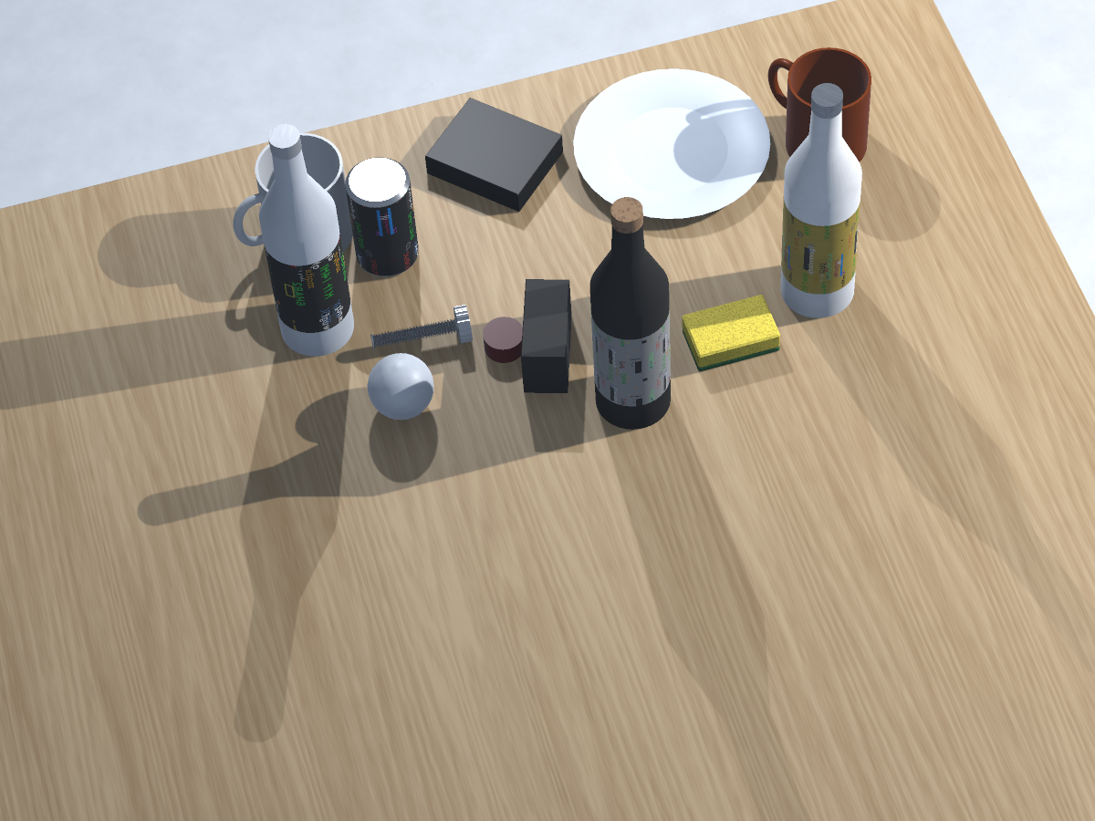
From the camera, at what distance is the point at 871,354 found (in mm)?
3010

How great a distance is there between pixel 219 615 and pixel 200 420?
23.5 cm

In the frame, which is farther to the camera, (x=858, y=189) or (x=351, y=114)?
(x=351, y=114)

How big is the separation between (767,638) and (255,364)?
0.613 meters

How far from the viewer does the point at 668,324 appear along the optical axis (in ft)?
9.427

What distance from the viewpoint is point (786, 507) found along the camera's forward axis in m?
2.907

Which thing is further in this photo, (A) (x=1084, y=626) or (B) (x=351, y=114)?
(B) (x=351, y=114)

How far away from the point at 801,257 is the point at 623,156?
0.959ft

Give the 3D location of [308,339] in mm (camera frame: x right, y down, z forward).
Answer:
(-243, -72, 3017)

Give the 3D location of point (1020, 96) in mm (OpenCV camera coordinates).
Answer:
(649, -431, 4068)

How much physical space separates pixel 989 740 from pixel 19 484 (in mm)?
989

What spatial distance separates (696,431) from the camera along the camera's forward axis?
116.72 inches

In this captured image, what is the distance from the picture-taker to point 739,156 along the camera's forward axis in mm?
3158

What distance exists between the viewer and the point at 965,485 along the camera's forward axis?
2.913 meters

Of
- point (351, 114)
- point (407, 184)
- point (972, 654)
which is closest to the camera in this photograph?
point (972, 654)

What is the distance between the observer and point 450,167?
10.306 feet

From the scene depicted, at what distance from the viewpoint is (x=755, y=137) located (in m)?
3.167
